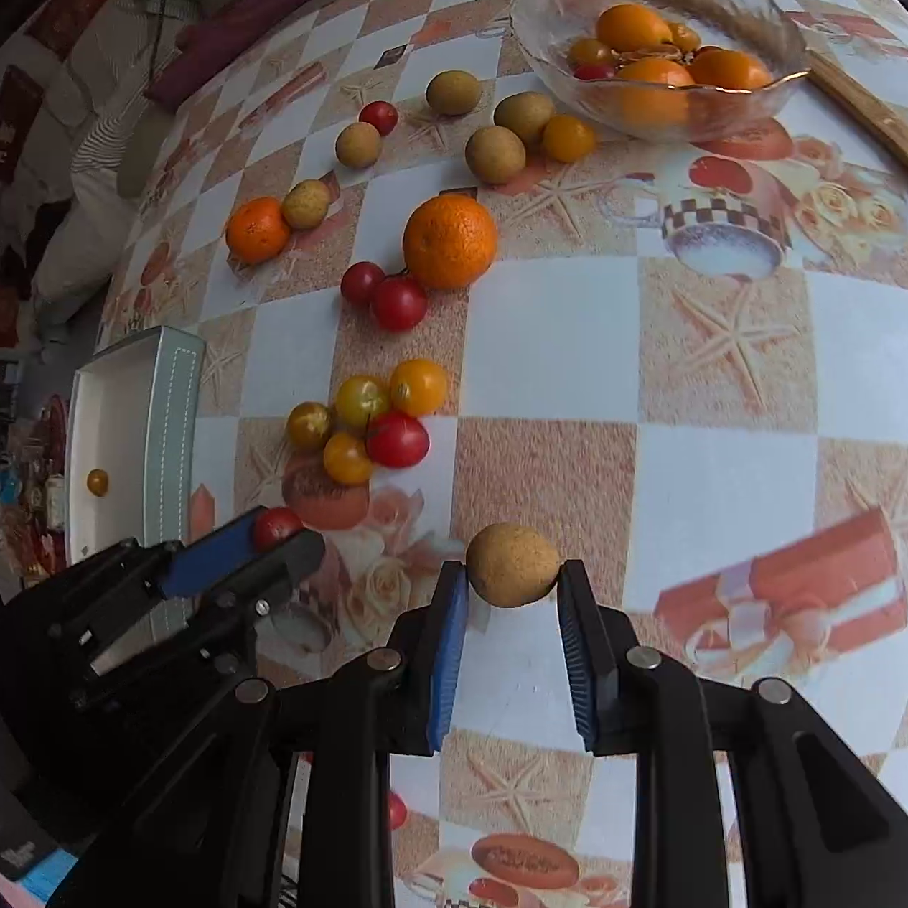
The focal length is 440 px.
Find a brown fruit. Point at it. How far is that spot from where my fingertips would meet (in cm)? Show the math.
Where the fingertips would meet: pixel (515, 585), depth ≈ 12.9 cm
Brown fruit: pixel (513, 565), depth ≈ 11.1 cm
Ahead = object depth − fingertip depth = 11.1 − 12.9 = -1.8 cm
Right of the fingertips ≈ -0.1 cm
Down from the fingertips ≈ -1.1 cm
Distance = √(ahead² + right² + down²) = √((-1.8)² + (-0.1)² + (-1.1)²) = 2.1 cm
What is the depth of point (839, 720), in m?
0.114
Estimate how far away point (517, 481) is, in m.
0.158
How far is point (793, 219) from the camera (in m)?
0.128
